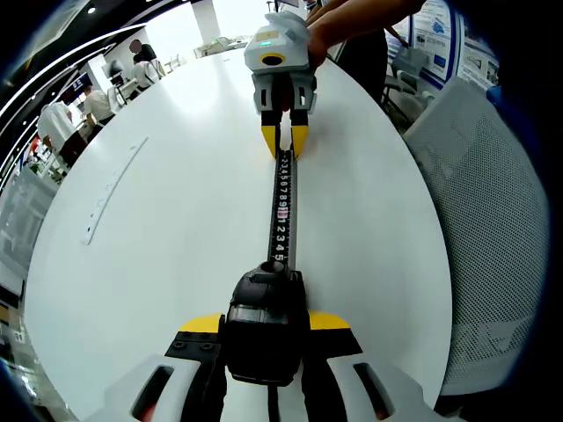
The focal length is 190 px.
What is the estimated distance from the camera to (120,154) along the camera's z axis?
15.24 inches

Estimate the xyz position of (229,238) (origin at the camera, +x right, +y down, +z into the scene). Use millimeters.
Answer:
(-47, 19, 203)

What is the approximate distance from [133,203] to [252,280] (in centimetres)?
29.2

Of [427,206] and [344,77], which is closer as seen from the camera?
[427,206]

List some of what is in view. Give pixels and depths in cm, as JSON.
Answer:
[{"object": "case", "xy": [266, 321], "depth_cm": 7.9}, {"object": "blade", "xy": [281, 207], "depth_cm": 21.5}]

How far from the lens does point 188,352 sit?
0.199 feet

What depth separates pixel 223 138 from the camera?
300 millimetres

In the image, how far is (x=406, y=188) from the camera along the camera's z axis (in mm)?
199

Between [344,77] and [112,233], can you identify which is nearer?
[112,233]

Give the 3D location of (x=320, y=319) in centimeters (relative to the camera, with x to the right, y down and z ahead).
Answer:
(2.7, 5.4, 9.0)

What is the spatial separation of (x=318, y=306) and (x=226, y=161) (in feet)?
0.757

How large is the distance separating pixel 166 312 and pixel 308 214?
0.196 meters

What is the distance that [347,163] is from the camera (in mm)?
231

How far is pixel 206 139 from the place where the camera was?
0.310m

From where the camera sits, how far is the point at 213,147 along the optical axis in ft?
0.956

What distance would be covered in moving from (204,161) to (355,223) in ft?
0.784

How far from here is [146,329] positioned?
15.9 centimetres

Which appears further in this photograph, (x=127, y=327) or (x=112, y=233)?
(x=112, y=233)
